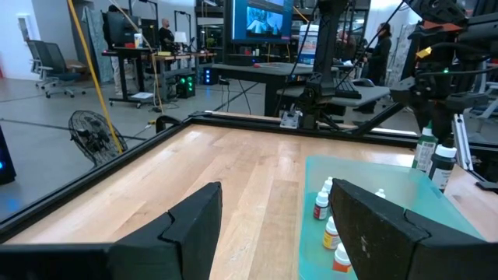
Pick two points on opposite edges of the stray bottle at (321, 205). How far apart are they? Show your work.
Physical size: about 4.2 cm
Edges: (319, 219), (323, 192)
Size in pixels = sqrt((323 - 319)^2 + (219 - 192)^2) = 27 px
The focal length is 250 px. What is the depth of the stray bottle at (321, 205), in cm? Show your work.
Distance = focal length * physical size / size in pixels = 250 * 4.2 / 27 = 38.9 cm
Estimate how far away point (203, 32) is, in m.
4.679
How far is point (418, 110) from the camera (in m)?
0.507
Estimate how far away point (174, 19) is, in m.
4.443
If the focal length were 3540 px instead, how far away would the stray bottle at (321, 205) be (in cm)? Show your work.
Distance = focal length * physical size / size in pixels = 3540 * 4.2 / 27 = 550.7 cm
